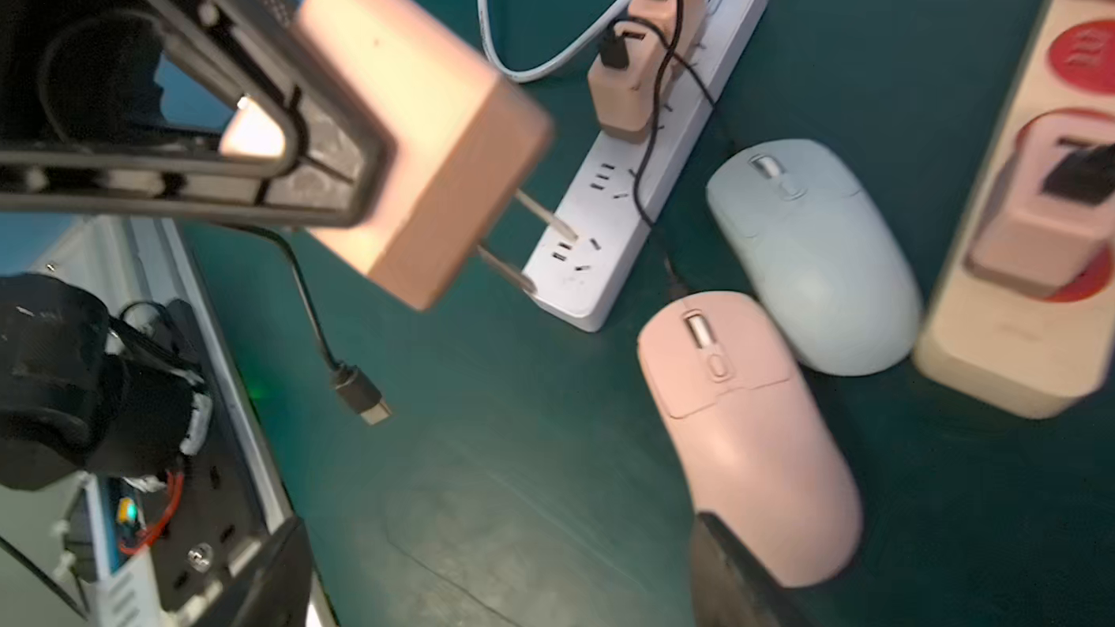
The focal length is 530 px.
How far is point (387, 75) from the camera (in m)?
0.08
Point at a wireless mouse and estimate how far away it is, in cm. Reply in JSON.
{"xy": [795, 212], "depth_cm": 24.3}
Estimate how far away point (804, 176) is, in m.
0.25
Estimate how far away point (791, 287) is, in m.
0.23
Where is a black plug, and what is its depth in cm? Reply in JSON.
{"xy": [1090, 172], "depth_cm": 16.4}
